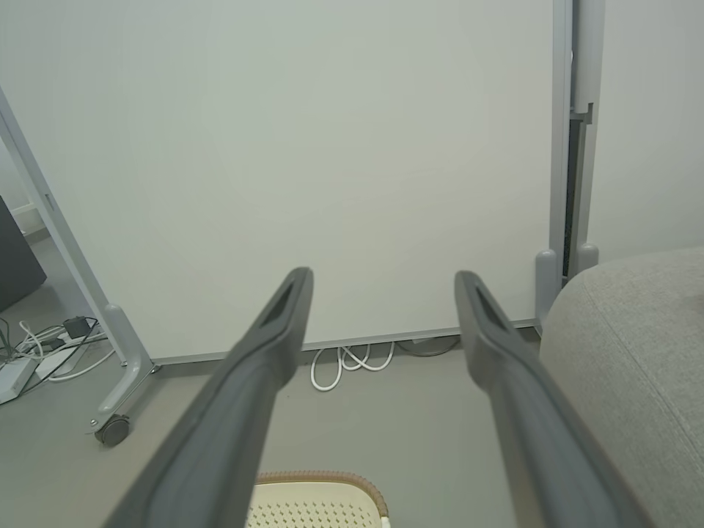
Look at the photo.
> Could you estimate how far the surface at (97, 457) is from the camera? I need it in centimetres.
77.7 cm
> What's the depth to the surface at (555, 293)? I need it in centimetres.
70.0 cm
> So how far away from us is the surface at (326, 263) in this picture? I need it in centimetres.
73.9 cm
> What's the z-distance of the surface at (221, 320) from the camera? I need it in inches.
33.0 in
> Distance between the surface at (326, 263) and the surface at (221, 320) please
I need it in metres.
0.291 m
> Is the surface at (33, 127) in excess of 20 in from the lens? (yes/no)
yes
